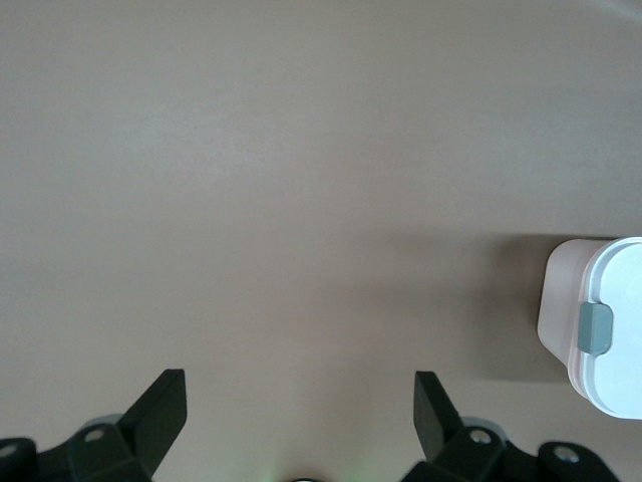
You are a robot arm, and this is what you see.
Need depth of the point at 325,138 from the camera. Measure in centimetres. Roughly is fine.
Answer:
62 centimetres
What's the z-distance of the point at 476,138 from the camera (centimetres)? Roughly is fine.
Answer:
62 centimetres
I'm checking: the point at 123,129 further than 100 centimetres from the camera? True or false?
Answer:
false
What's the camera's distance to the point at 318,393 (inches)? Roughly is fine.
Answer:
27 inches
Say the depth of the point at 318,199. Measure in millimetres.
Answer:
631 millimetres
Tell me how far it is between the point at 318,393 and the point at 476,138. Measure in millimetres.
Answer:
504 millimetres
